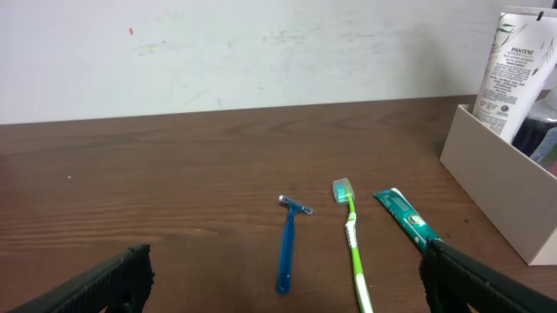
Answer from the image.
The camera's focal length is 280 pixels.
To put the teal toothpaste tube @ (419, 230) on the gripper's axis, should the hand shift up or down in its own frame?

down

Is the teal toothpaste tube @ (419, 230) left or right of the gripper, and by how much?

right by 14.7 centimeters

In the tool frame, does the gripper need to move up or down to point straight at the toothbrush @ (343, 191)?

down

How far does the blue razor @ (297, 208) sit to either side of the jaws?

right by 2.1 centimeters

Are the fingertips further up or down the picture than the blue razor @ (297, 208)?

down

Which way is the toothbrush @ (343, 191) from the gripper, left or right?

right

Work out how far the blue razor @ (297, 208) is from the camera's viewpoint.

34.9 centimeters

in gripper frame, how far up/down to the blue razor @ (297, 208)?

down by 13.8 centimeters

